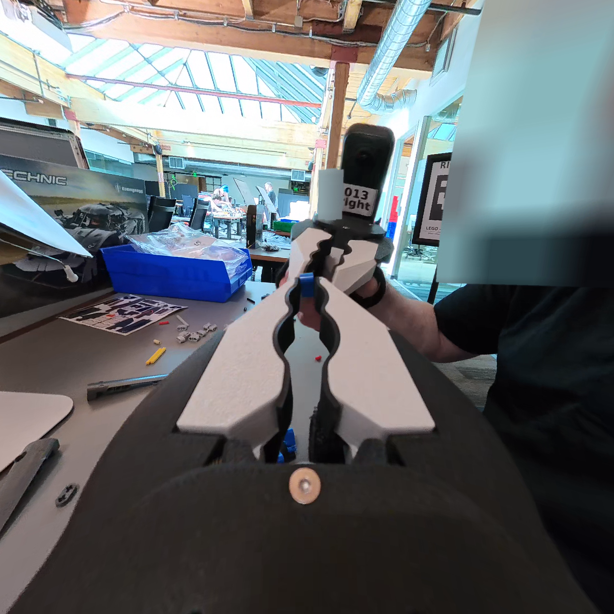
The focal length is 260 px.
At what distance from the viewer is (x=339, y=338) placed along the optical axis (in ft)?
0.296

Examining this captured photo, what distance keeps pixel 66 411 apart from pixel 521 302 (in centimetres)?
52.8

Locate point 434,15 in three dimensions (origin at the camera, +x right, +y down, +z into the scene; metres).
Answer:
(1.536, -3.521, 3.112)

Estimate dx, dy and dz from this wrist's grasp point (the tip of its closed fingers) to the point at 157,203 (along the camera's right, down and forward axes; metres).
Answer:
(-1.264, -0.857, 2.021)

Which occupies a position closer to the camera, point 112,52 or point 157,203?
point 157,203

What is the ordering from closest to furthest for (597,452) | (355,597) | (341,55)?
1. (355,597)
2. (597,452)
3. (341,55)

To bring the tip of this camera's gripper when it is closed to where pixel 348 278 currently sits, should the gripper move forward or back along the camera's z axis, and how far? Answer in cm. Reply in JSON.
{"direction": "forward", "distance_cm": 1.9}

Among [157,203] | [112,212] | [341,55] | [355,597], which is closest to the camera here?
[355,597]

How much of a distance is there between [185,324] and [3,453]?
278 millimetres

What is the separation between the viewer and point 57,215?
1.642ft

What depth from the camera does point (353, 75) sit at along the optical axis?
4.017m

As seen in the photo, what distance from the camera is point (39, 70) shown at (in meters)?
4.478

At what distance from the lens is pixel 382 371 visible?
3.08 inches

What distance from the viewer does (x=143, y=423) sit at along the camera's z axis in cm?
6.4

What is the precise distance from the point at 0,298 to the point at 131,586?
0.641 meters

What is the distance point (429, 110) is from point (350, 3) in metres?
1.514

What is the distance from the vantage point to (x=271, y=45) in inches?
133.20

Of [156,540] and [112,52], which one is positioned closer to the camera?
[156,540]

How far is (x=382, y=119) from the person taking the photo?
485.6 centimetres

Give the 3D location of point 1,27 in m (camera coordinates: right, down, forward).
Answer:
(-3.430, -3.132, 2.888)

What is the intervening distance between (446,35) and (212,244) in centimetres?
431.0

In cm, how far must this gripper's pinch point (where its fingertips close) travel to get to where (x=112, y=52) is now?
691.8

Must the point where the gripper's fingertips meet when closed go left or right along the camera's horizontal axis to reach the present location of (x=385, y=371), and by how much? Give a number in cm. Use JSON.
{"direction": "right", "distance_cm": 2.4}

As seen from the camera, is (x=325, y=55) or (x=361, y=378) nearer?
(x=361, y=378)

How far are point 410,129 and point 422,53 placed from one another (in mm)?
842

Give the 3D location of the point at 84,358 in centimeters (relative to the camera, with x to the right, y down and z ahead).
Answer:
(-31.0, 7.1, 36.0)

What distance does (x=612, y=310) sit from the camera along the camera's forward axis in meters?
0.228
